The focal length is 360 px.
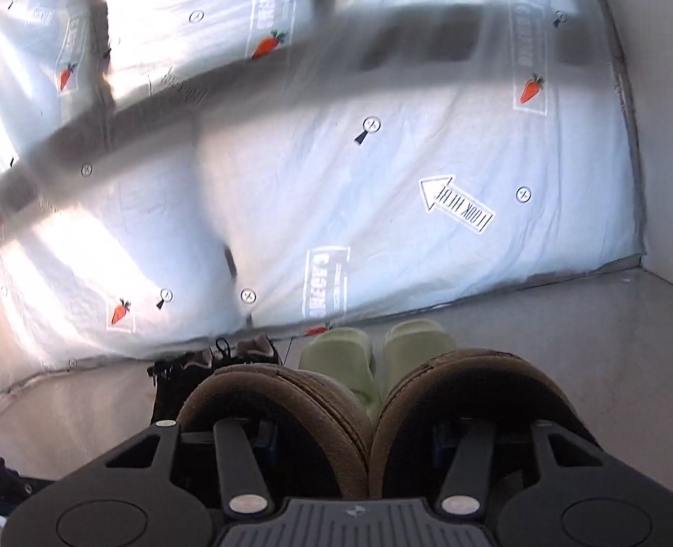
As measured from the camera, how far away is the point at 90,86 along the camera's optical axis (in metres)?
0.568

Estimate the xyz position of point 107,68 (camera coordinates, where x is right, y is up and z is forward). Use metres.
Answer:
(-0.487, 0.451, 0.559)

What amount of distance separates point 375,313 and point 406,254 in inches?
4.98

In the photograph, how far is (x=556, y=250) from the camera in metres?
0.632

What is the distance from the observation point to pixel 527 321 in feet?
1.754

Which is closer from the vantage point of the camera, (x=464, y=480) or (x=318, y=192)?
(x=464, y=480)

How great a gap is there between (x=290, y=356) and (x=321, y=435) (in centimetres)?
54.2

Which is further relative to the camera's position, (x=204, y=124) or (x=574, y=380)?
(x=204, y=124)

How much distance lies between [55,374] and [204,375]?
722mm

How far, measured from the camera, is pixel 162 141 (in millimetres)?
595

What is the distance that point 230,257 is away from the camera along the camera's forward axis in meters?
0.666

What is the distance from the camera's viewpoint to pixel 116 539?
1.46 inches

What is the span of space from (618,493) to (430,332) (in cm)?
38.4

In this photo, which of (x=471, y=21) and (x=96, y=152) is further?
(x=96, y=152)

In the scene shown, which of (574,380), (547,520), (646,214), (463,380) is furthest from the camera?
(646,214)

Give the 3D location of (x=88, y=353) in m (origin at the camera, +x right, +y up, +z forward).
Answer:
(-0.633, -0.183, 0.741)

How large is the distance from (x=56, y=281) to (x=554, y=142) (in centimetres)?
112.6

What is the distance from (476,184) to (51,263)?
946 mm

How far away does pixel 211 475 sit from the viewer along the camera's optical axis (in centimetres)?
7.2

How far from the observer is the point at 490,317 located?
1.901 ft

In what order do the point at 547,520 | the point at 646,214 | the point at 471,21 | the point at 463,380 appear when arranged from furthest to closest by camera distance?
the point at 646,214 → the point at 471,21 → the point at 463,380 → the point at 547,520

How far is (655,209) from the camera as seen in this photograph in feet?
1.781

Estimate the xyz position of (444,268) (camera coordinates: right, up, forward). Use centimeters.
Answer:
(19.6, 1.1, 63.8)
